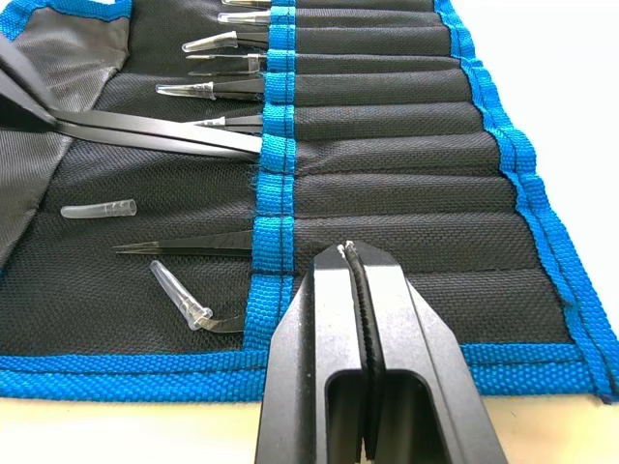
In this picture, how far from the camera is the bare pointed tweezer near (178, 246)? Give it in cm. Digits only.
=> 11.3
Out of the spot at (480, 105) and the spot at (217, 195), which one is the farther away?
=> spot at (480, 105)
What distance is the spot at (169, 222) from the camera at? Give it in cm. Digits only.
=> 11.9
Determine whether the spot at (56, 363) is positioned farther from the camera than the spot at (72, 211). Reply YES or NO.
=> NO
